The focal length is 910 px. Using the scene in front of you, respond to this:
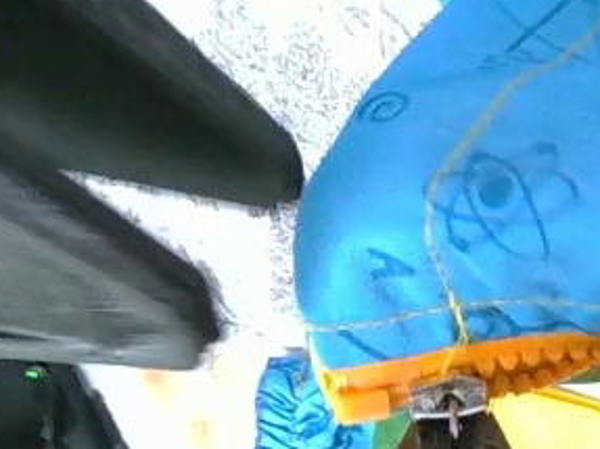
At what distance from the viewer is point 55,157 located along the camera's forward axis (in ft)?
0.470

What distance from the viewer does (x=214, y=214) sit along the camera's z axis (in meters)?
0.376

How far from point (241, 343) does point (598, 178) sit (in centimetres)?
27.1

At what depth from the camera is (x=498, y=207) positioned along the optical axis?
11.4 cm

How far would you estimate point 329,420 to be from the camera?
1.034 feet

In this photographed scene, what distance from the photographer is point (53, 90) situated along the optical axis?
13.3 cm

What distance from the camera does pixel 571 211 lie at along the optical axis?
0.111 metres

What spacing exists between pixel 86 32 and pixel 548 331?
7.0cm

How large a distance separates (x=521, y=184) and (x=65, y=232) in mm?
55

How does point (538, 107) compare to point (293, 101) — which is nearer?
point (538, 107)

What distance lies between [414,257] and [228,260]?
25.8 centimetres

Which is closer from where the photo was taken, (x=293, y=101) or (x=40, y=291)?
(x=40, y=291)

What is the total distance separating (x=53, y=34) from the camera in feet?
0.411

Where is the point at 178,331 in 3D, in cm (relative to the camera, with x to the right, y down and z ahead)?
(-1.4, 1.3, 10.9)

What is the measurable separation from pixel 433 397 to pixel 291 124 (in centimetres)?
21.5

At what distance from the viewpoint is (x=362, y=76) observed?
0.985 feet

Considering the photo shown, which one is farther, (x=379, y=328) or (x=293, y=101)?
(x=293, y=101)

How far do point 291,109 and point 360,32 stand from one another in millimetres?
43

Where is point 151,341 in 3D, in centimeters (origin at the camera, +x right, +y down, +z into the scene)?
(-1.7, 1.4, 11.2)

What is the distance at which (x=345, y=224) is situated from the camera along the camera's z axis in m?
0.121

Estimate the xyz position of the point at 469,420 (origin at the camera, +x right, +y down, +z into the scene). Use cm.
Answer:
(2.4, 2.8, 12.7)
